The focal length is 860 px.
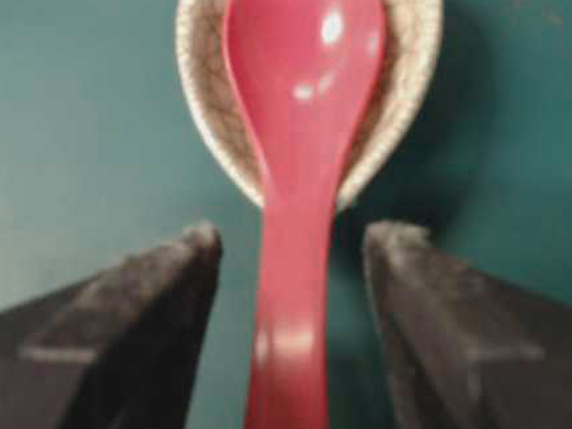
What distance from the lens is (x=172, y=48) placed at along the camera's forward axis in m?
0.23

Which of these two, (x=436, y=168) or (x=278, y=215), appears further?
(x=436, y=168)

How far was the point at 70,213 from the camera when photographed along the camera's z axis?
0.21 meters

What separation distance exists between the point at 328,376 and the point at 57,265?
7.1 centimetres

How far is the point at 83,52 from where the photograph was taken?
23.4 cm

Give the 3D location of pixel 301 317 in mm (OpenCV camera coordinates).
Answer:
(3, 21, 173)

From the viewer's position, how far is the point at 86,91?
9.01 inches

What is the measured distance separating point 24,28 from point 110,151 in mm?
49

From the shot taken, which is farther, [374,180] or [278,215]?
[374,180]

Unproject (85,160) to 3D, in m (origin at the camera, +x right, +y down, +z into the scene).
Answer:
(-0.051, -0.014, 0.220)

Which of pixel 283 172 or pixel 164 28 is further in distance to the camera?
pixel 164 28

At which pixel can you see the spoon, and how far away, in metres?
(299, 114), 0.195 metres

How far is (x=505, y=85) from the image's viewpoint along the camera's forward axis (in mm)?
215

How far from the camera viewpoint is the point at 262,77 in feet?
0.66

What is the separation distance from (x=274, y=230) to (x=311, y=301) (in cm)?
1.6

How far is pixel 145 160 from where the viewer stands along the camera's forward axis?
0.22 metres

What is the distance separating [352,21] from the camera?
0.666 ft

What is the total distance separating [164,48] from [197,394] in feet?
0.31
